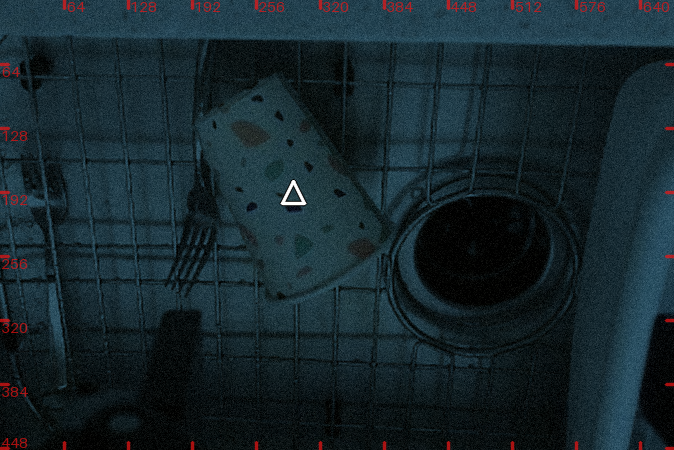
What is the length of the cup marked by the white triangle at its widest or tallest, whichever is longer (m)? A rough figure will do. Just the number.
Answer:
0.12
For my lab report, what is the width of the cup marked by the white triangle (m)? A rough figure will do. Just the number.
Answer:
0.07
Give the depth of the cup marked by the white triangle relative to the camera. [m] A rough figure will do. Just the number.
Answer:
0.44
